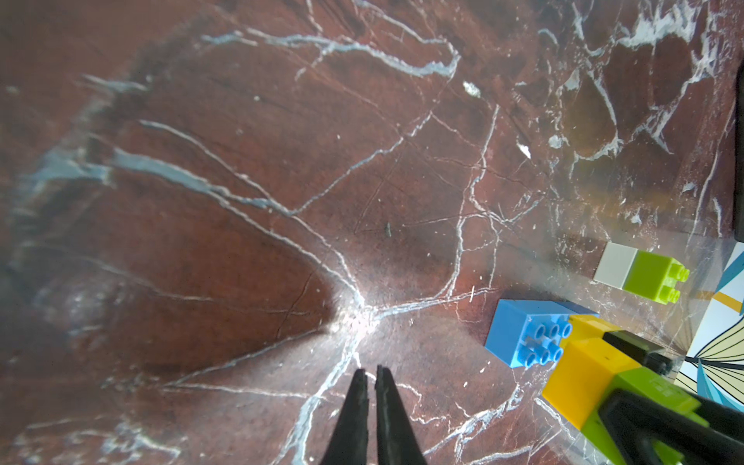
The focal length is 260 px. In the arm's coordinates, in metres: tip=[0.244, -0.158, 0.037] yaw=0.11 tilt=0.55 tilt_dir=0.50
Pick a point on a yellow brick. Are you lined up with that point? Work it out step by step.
Yellow brick: at (590, 364)
Spot straight below the gripper: (344, 340)
Offset right in the image: about 0.114 m
Offset up in the image: about -0.023 m
Image right, in the arm's axes = (cos(yaw), sin(yaw)) = (cos(0.11), sin(0.11)) = (0.994, 0.110)
Image up, in the arm's axes = (-sin(yaw), cos(yaw)) = (-0.110, 0.994)
Move = offset right * image right + offset up * image up = 0.114 * (0.994, 0.110) + (-0.023) * (-0.110, 0.994) = (0.116, -0.010) m
Target = tip + move = (0.244, -0.158) + (0.116, -0.010) = (0.360, -0.168) m
Length of the move = sqrt(0.116^2 + (-0.010)^2) = 0.116 m
Lined up (within 0.02 m)? 0.116 >= 0.02, so no
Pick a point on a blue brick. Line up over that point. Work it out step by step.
Blue brick: at (531, 325)
Spot straight below the gripper: (344, 340)
Offset right in the image: about 0.105 m
Offset up in the image: about -0.015 m, after correcting for the viewing angle (in raw pixels, the point is above the landing spot)
Image right, in the arm's axes = (cos(yaw), sin(yaw)) = (cos(0.11), sin(0.11)) = (0.994, 0.110)
Image up, in the arm's axes = (-sin(yaw), cos(yaw)) = (-0.110, 0.994)
Move = offset right * image right + offset up * image up = 0.105 * (0.994, 0.110) + (-0.015) * (-0.110, 0.994) = (0.106, -0.003) m
Target = tip + move = (0.244, -0.158) + (0.106, -0.003) = (0.350, -0.161) m
Length of the move = sqrt(0.106^2 + (-0.003)^2) = 0.106 m
Already lined up (within 0.02 m)? 0.106 >= 0.02, so no
